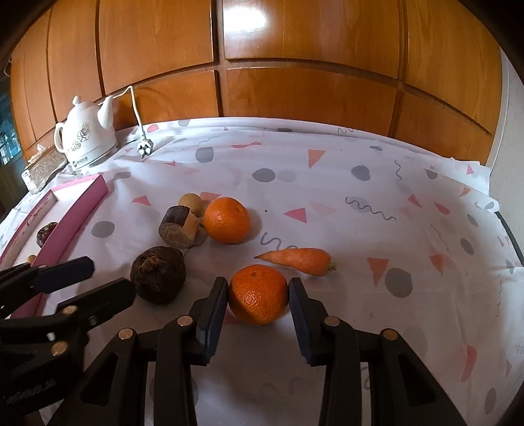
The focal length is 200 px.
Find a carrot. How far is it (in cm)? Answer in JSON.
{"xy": [315, 262], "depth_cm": 13.9}
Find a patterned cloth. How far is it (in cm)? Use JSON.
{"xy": [415, 238], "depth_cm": 16.9}
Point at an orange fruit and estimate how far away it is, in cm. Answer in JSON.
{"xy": [257, 289], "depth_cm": 10.5}
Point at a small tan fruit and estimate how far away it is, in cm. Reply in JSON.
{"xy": [193, 202], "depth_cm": 18.8}
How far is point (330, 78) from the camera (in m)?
0.293
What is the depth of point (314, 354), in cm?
6.3
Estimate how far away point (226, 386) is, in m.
0.088
